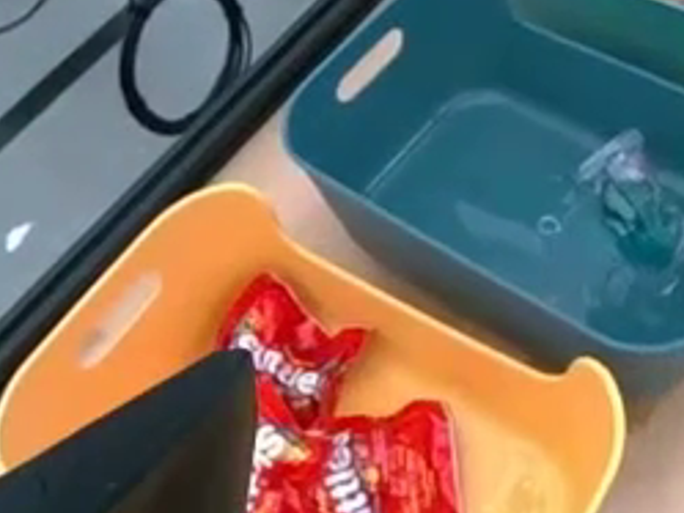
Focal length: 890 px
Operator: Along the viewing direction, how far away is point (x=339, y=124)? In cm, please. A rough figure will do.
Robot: The camera is 42 cm from point (x=339, y=124).
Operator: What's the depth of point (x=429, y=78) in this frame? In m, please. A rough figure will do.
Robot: Approximately 0.45 m.
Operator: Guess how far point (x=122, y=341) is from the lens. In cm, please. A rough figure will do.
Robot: Somewhere near 37 cm.
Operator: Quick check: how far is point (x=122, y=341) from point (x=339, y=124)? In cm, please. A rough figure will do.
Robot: It comes to 14 cm.
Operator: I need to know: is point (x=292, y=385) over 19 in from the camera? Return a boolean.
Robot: False
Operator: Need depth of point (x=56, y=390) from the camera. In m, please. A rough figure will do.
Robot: 0.35 m from the camera.
